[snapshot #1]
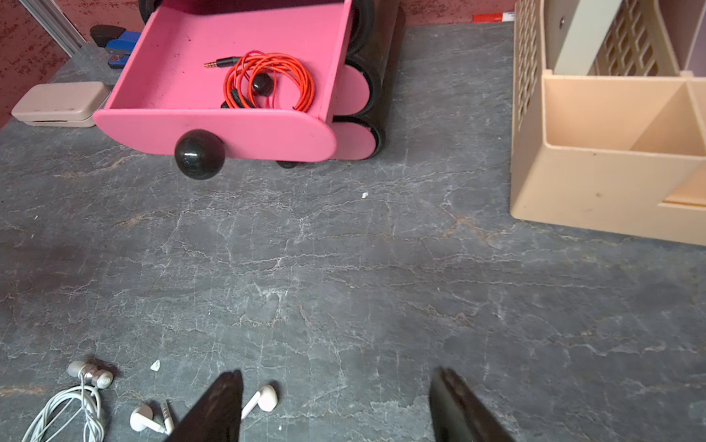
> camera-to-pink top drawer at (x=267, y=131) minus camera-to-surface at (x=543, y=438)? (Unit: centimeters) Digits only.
-3.3
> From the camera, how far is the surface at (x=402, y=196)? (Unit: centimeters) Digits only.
32.2
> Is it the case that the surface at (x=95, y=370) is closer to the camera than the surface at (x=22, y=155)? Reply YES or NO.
YES
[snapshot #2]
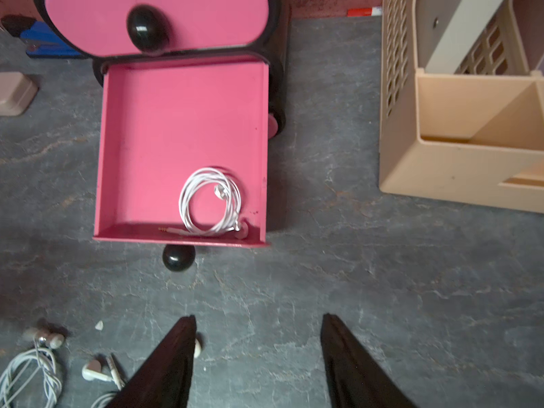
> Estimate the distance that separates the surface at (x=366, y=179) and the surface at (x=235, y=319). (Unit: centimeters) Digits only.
20.3
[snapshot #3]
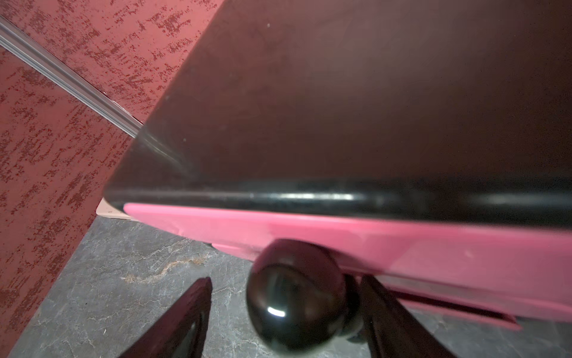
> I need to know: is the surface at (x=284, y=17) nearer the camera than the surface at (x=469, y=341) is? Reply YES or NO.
YES
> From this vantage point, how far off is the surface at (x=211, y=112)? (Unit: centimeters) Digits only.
7.4
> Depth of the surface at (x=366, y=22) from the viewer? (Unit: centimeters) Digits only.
6.3
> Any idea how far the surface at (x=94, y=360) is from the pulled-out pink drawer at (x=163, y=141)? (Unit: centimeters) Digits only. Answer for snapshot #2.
22.0
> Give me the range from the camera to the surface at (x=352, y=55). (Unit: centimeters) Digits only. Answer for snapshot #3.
5.9
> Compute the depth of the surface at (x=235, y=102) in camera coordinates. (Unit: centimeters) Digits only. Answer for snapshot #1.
21.6
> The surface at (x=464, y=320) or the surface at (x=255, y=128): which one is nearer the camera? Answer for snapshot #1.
surface at (x=255, y=128)
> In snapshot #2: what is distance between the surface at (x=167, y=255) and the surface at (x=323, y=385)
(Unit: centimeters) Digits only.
17.7
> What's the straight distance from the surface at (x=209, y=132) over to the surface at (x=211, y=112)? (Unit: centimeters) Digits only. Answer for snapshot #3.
1.0
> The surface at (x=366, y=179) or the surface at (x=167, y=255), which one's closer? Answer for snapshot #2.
surface at (x=167, y=255)
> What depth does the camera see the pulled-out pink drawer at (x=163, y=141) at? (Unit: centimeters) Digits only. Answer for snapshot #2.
24.1
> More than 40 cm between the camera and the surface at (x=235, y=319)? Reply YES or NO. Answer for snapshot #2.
NO
